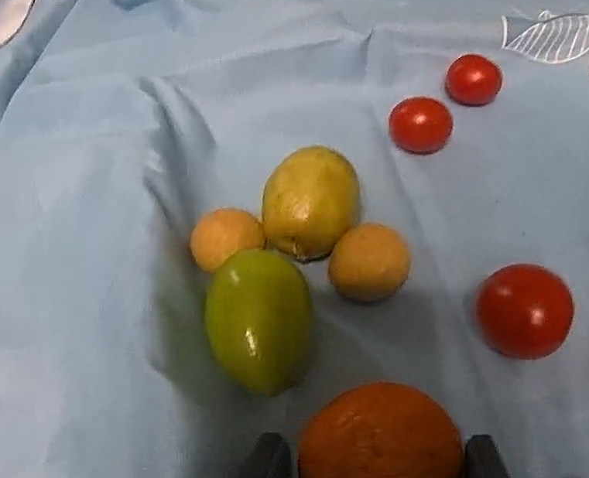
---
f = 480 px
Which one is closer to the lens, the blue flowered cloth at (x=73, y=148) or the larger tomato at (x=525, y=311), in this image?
The larger tomato
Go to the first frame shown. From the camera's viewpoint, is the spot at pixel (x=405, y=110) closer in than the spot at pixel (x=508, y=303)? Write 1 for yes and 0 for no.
0
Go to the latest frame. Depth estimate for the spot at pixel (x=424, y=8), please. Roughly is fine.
31cm
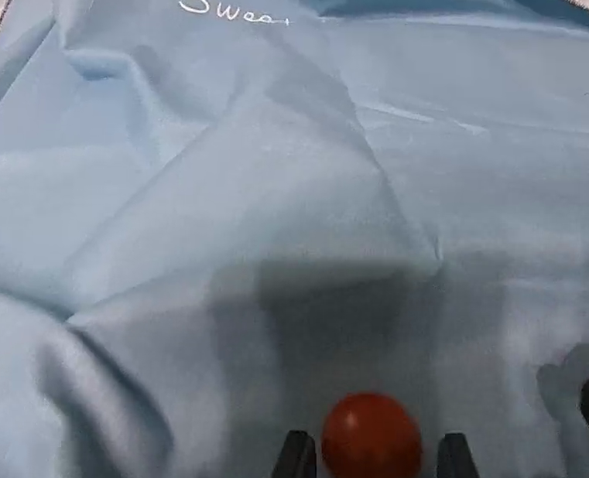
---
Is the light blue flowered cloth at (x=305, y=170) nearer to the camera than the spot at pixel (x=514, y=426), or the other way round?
The spot at pixel (x=514, y=426)
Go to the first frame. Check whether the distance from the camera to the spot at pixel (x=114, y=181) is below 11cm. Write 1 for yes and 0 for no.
0
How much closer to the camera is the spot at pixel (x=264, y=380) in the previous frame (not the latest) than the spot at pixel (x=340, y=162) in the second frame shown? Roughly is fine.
4cm
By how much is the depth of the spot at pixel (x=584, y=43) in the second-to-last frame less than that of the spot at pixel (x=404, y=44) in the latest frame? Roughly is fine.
6cm
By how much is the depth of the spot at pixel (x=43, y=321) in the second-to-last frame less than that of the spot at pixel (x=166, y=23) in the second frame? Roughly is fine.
14cm
